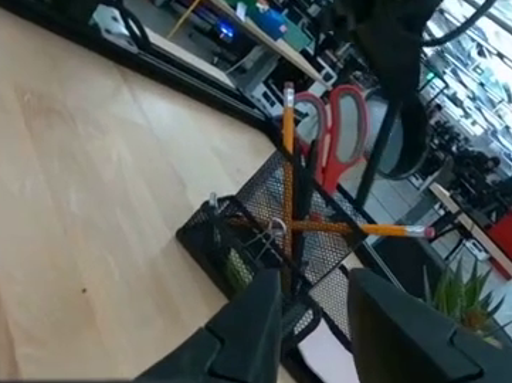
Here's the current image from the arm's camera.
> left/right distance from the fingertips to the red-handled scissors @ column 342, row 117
54 mm to the right
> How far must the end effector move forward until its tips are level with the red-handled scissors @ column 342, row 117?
309 mm
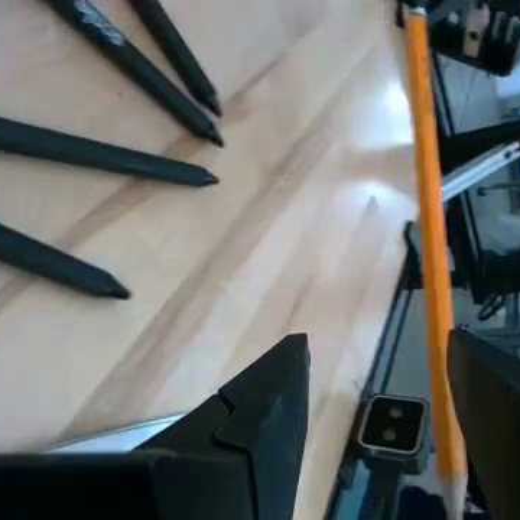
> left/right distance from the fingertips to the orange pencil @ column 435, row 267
19 mm to the right
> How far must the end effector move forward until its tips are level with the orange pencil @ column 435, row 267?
27 mm
